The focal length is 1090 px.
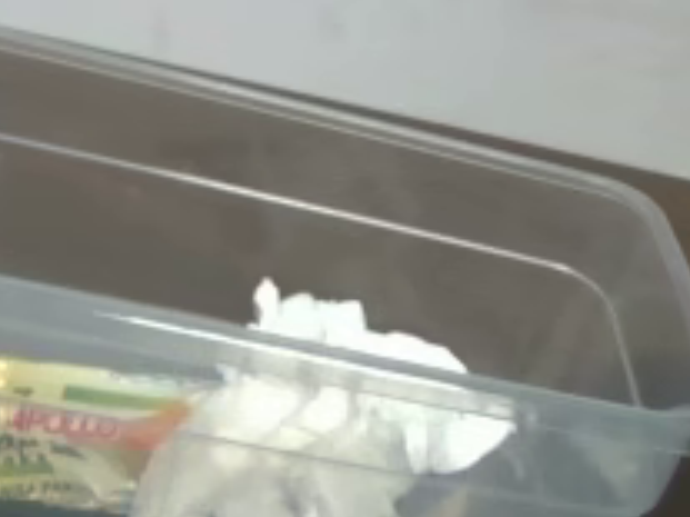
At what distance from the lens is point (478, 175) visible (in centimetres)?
35.0

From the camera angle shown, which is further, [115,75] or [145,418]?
[115,75]

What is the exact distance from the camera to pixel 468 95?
0.609 m

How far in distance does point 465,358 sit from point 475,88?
10.44 inches

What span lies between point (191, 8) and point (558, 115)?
20.9cm

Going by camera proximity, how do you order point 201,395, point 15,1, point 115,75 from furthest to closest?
1. point 15,1
2. point 115,75
3. point 201,395

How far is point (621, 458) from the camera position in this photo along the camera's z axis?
0.251 metres

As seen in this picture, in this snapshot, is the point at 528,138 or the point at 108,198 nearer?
the point at 108,198

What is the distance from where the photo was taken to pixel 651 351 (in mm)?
294

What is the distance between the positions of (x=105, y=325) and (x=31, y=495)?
2.34 inches

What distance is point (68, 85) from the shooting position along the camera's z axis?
13.72 inches

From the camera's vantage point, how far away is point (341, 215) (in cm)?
36.1

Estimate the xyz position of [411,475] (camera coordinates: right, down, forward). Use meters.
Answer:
(0.016, 0.052, 0.256)

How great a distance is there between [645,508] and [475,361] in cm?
12.3

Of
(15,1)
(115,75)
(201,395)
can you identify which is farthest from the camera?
(15,1)

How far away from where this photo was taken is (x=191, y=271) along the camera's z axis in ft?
1.237

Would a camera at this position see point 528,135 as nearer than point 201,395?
No

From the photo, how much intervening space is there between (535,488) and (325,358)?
6.3 centimetres

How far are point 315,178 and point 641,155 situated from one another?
0.326 metres

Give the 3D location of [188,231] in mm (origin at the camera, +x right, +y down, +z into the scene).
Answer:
(-51, -9, 369)

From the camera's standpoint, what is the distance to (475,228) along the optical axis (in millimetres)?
357

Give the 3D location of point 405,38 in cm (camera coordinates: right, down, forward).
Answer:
(3.4, -11.9, 59.4)

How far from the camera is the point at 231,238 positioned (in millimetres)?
369
